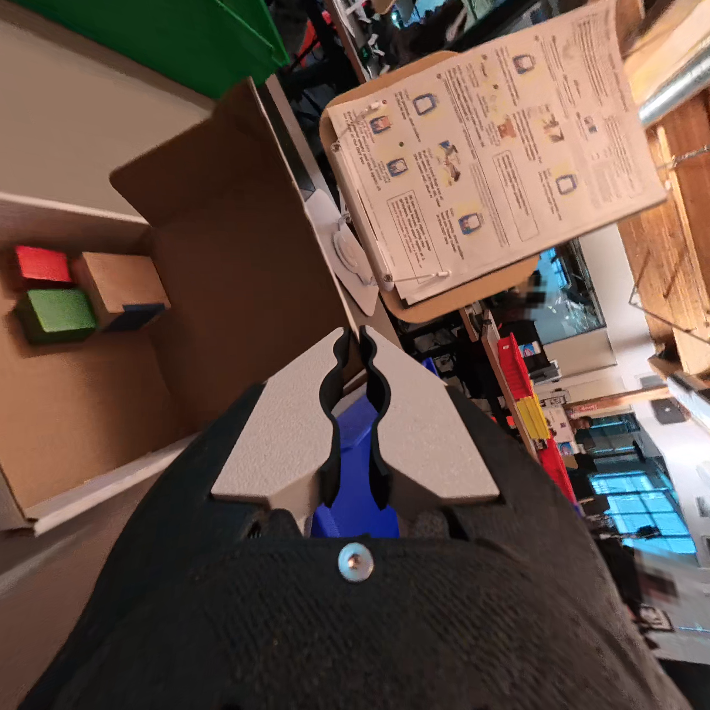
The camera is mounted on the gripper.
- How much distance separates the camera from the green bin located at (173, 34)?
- 28.8 centimeters
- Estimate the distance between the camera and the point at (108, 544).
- 17.5 centimeters
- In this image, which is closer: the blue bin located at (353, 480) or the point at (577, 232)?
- The blue bin located at (353, 480)
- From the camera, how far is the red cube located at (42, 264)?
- 17.2 centimeters
